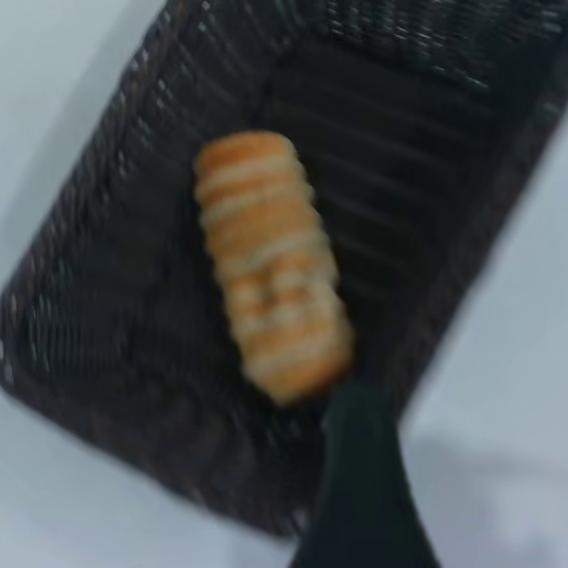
<question>Would the robot find the bread too wide for its fingers, which open to 3 centimeters? Reply YES or NO.</question>
<answer>YES.</answer>
<question>Which direction, right or left, gets the basket located at <120, 296> over to the bread?</question>
<answer>right</answer>
